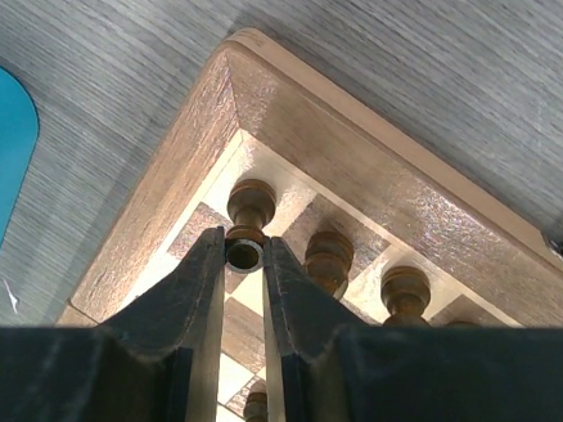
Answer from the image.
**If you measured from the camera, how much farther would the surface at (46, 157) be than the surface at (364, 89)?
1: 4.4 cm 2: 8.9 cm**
1

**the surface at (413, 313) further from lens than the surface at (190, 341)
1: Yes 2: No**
1

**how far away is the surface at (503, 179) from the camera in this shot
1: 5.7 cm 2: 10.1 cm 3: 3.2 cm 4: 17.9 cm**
4

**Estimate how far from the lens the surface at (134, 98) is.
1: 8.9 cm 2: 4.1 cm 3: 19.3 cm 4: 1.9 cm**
3

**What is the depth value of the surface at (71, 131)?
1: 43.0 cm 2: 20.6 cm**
2

